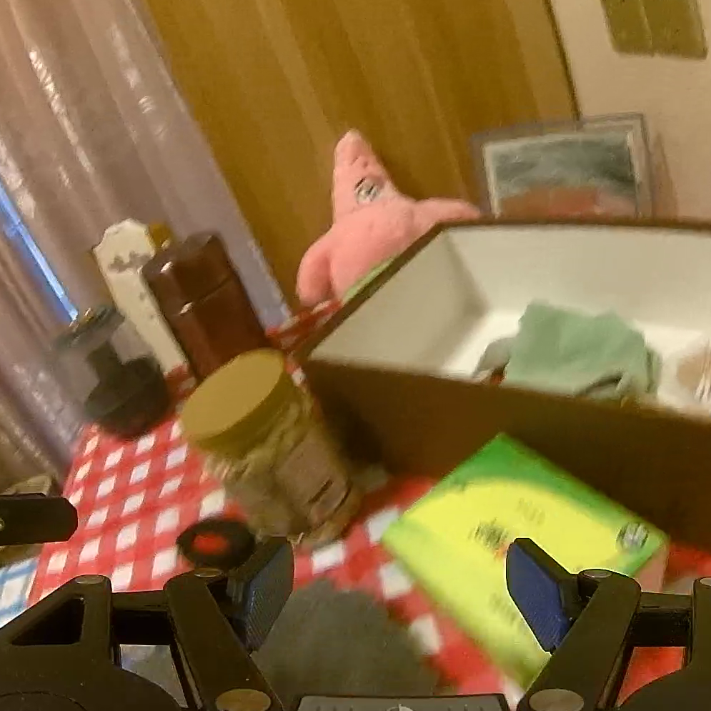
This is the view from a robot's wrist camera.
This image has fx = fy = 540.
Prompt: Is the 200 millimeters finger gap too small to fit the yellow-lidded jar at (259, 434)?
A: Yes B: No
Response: B: No

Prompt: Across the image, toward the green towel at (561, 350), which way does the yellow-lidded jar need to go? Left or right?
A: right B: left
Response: A: right

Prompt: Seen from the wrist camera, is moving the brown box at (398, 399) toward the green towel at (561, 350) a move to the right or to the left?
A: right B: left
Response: A: right

